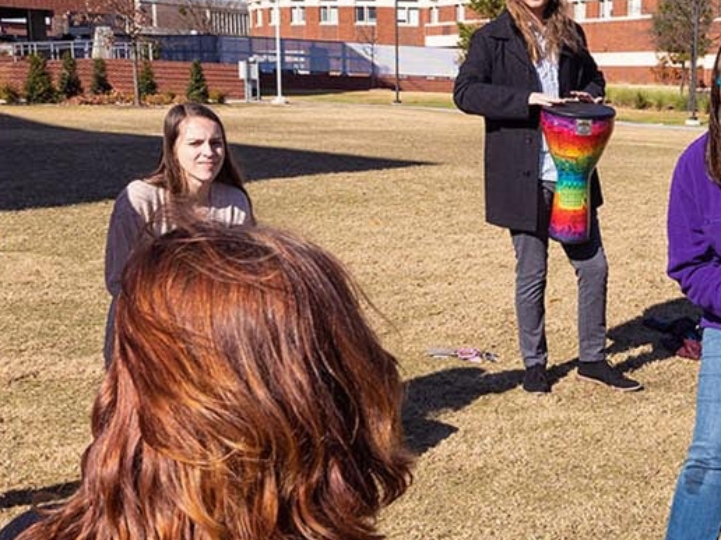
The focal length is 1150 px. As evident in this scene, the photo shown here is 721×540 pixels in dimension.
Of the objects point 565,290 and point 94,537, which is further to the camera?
point 565,290

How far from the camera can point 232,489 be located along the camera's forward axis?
57.1 inches

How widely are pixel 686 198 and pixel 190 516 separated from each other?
2.43m

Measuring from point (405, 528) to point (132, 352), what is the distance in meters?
3.12

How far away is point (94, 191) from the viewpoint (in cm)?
1440

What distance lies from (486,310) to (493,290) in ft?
2.09

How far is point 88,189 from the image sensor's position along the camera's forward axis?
14665 mm

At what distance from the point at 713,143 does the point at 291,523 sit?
7.64ft

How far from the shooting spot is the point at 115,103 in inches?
1450

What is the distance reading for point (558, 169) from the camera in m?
5.60

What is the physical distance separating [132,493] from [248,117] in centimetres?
2911

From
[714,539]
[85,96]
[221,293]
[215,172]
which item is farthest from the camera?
[85,96]

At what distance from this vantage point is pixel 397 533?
4404 mm

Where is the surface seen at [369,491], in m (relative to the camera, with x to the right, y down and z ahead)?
(0.02, 0.28, 1.52)

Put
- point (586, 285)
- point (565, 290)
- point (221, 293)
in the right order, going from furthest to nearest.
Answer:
1. point (565, 290)
2. point (586, 285)
3. point (221, 293)

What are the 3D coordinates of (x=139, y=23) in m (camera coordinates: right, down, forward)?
(-7.25, -8.77, 44.13)

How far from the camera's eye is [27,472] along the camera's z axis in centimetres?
533

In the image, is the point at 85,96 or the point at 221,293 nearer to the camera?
the point at 221,293

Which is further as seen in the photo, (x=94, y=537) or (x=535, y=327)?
(x=535, y=327)

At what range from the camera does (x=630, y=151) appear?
828 inches

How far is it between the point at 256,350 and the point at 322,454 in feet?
0.51

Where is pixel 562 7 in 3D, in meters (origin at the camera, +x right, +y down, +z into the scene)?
(1.03, -1.34, 5.77)

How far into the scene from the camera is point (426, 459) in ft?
16.9
